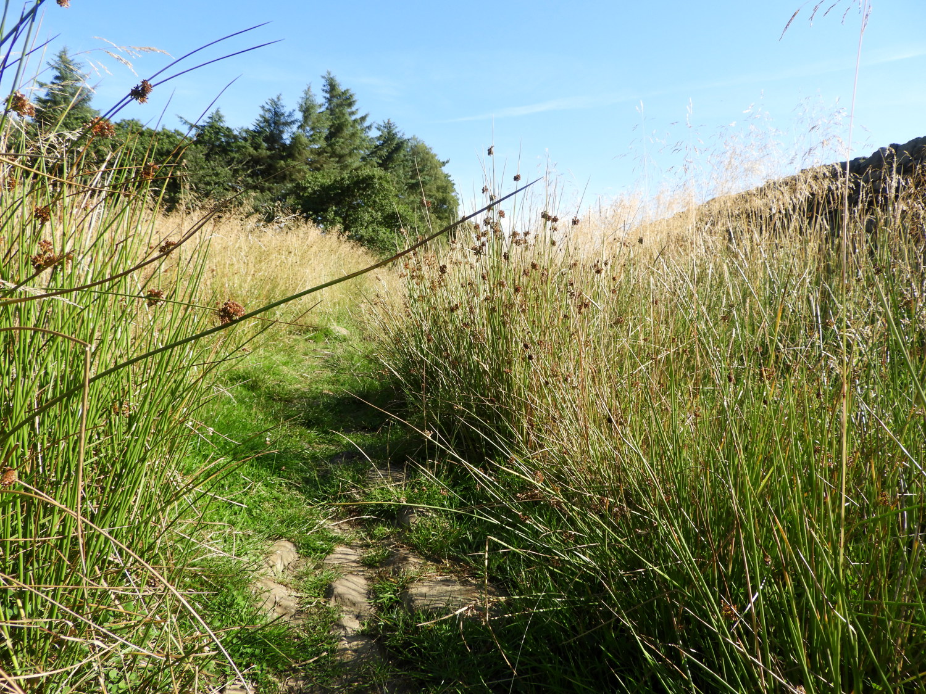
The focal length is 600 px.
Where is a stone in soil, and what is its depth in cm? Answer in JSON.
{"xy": [444, 597], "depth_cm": 180.8}
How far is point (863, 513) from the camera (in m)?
1.511
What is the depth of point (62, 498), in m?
1.523
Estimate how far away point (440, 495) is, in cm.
205.5
